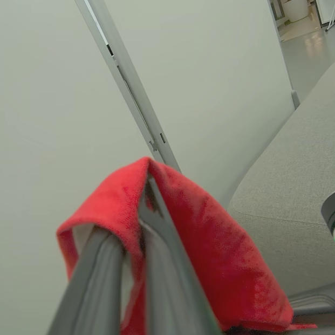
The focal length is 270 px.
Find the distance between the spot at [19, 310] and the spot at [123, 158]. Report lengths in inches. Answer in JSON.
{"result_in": 17.7}
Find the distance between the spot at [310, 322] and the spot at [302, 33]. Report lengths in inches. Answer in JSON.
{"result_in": 190.6}
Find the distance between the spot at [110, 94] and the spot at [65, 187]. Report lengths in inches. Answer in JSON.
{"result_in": 11.2}
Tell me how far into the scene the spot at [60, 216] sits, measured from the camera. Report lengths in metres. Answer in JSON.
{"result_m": 0.608}
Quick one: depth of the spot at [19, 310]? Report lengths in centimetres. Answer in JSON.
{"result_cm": 53.9}
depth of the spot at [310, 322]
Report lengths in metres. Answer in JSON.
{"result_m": 0.161}
